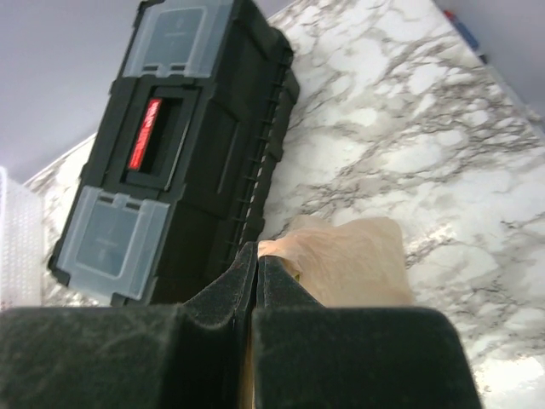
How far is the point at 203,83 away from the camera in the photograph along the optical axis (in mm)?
379

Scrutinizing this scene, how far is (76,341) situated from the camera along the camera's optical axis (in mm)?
32

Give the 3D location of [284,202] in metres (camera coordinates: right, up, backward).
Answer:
(0.016, 0.006, -0.533)

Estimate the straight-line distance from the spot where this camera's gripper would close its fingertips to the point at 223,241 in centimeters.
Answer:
27.2

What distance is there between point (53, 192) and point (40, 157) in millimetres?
86

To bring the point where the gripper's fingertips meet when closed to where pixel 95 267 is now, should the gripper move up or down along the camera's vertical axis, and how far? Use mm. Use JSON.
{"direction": "down", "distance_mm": 49}

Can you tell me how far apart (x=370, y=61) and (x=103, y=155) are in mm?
422

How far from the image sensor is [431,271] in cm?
43.1

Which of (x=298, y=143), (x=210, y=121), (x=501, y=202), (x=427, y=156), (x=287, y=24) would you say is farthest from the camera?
(x=287, y=24)

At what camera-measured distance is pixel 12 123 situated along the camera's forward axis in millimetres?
660

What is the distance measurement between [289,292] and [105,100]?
73.7 cm

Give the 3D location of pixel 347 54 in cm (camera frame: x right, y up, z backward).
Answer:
(12.2, 25.3, -55.3)

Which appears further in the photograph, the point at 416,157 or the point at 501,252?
the point at 416,157

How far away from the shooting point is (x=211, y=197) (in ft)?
1.267

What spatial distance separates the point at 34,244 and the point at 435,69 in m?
0.831

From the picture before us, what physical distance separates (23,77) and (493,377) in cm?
84.0

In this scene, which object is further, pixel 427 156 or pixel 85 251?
pixel 427 156

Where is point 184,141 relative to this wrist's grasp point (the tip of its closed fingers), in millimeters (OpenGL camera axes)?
(-94, 91, -221)

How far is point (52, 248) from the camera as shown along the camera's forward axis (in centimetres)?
71.7

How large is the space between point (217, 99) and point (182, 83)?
5.0cm

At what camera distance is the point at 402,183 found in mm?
471

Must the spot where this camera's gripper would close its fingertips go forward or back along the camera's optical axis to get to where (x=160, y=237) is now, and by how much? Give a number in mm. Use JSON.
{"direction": "forward", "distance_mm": 201}

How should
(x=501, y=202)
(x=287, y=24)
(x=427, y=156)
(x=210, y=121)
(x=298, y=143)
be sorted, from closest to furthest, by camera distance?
(x=210, y=121), (x=501, y=202), (x=427, y=156), (x=298, y=143), (x=287, y=24)

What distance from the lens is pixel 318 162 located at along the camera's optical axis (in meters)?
0.528

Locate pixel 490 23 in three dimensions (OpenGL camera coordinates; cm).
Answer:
(30.4, 25.7, -46.4)

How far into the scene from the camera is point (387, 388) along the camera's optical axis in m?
0.030

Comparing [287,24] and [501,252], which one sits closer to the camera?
[501,252]
